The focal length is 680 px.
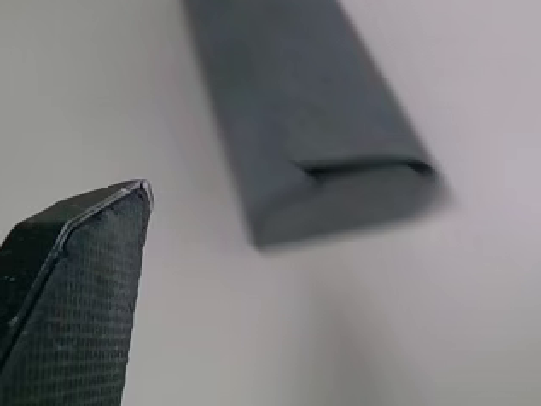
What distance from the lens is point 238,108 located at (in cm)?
22.7

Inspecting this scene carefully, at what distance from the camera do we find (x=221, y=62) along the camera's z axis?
24.4cm

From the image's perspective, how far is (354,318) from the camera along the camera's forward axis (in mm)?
201

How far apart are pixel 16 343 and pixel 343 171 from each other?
151 millimetres

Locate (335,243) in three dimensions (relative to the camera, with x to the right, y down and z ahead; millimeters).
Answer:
(22, 13, 223)

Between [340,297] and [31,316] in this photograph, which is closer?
[31,316]

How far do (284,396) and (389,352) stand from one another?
0.03 meters

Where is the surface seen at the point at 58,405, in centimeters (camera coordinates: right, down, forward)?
(-2.1, 2.0, 7.0)

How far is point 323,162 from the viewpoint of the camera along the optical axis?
203mm

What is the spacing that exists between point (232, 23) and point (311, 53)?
0.117 feet

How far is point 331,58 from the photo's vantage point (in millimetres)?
240

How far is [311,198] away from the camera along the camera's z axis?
0.21 metres

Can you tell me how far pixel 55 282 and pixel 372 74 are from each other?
0.607ft

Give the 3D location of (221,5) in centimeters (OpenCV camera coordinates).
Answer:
(-1.9, -7.8, 26.3)

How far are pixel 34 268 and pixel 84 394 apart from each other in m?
0.02

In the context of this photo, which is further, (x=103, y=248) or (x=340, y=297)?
(x=340, y=297)

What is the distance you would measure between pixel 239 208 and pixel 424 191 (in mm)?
63

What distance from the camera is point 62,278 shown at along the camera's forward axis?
71 mm

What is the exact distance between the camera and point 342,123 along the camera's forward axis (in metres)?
0.22

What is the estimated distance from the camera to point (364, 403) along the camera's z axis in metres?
0.18
